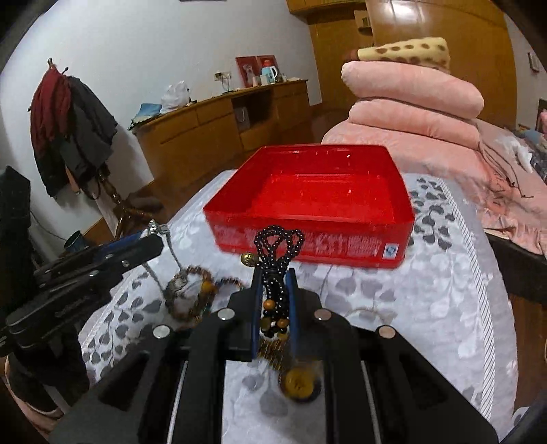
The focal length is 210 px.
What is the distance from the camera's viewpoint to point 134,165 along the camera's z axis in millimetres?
1523

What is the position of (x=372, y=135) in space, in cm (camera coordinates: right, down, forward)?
(39.4, -35.7, 72.2)

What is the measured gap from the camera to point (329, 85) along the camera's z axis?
3187mm

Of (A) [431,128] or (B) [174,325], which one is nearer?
(B) [174,325]

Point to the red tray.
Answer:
[307, 236]

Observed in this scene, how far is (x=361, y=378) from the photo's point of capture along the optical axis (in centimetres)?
4.3

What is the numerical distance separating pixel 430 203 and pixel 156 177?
6.428 feet

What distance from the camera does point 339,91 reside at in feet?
10.26

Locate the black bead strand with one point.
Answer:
[278, 251]

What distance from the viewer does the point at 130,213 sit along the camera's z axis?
130.2 centimetres

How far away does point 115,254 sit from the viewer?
0.11 m

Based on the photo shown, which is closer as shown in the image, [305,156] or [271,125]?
[305,156]

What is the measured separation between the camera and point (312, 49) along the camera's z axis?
2827mm

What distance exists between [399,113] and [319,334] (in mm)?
917

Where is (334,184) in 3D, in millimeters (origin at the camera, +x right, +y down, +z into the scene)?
(111, -73, 374)

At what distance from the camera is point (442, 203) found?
272 mm

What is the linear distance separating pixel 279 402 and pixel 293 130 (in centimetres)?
261.3

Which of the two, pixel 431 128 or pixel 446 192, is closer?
pixel 446 192

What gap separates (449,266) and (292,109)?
2550 millimetres
